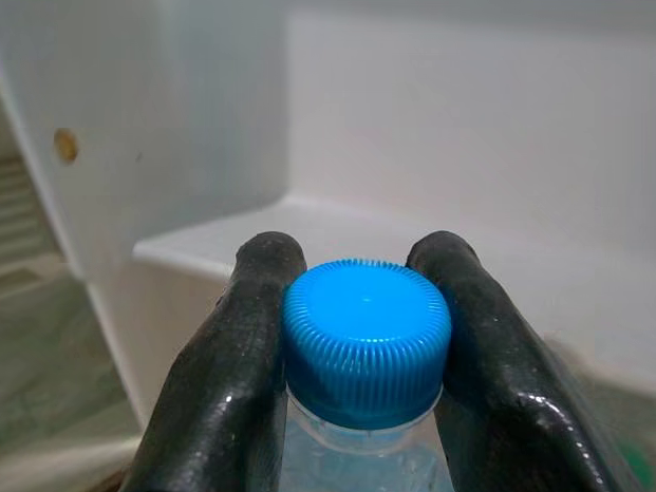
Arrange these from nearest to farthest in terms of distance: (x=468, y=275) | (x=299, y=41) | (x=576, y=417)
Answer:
(x=576, y=417) < (x=468, y=275) < (x=299, y=41)

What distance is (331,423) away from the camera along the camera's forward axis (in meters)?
0.069

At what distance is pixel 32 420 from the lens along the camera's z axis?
0.492 metres

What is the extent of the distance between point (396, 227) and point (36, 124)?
0.510ft

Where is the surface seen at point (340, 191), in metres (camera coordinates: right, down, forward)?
(0.006, -0.026, 0.203)

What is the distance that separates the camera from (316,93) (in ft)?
0.605

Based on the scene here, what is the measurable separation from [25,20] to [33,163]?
5.3 cm

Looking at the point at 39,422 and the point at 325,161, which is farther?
the point at 39,422

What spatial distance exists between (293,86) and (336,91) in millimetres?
20

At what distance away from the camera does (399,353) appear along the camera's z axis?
0.207 ft

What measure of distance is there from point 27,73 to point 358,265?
0.159 metres

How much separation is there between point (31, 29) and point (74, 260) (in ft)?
0.320

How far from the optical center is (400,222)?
194 millimetres

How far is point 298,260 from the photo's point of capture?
8.8 centimetres

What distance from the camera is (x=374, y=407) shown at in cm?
6.5

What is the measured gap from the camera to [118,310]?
22.3 centimetres

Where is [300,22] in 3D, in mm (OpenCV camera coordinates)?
(-11, -92, 171)

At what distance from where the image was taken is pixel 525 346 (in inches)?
2.40

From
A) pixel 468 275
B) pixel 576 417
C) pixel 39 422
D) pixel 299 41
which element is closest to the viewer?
pixel 576 417

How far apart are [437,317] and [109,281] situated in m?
0.190

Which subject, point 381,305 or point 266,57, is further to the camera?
point 266,57

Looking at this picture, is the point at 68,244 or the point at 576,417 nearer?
the point at 576,417

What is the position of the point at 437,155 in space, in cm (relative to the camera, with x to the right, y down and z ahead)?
(4.6, -3.8, 17.8)
